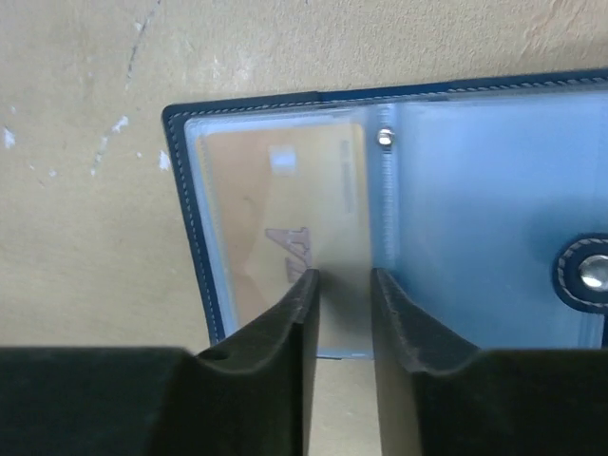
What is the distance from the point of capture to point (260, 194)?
156 mm

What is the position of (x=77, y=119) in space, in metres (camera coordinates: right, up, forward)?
(-0.088, 0.043, 0.173)

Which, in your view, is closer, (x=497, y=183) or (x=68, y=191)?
(x=497, y=183)

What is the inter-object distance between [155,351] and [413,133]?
11.6 centimetres

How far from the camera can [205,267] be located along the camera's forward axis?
6.81 inches

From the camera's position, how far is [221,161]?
15.7 centimetres

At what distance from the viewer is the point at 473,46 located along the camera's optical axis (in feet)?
0.41

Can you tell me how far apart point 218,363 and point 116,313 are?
0.15m

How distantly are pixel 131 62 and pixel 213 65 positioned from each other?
3.3 cm

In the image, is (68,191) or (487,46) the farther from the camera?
(68,191)

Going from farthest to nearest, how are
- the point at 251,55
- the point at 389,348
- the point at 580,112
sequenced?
the point at 251,55, the point at 580,112, the point at 389,348

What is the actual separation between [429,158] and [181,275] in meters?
0.11

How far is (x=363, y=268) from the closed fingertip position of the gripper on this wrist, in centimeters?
0.8

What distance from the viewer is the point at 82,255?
0.634 ft

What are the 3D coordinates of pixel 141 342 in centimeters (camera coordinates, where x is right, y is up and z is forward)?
(-7.5, -5.3, 20.0)

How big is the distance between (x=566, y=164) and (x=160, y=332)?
0.582ft

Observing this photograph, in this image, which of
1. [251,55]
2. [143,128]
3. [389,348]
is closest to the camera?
[389,348]

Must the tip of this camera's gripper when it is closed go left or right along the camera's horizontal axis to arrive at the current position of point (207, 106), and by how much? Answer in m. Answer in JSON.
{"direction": "left", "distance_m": 0.050}

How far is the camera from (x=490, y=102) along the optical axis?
12.4 centimetres

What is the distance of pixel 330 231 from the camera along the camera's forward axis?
15.1 centimetres

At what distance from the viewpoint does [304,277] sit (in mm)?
134

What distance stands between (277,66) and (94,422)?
5.18 inches

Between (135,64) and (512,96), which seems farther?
(135,64)

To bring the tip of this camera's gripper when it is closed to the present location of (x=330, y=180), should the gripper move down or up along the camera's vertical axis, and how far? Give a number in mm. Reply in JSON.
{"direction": "up", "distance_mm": 35}

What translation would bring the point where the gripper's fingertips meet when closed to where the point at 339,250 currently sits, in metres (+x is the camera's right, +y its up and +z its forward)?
(-0.002, 0.009, 0.003)

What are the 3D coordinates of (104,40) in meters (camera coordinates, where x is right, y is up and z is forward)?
(-0.072, 0.069, 0.160)

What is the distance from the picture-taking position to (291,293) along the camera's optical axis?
0.387 ft
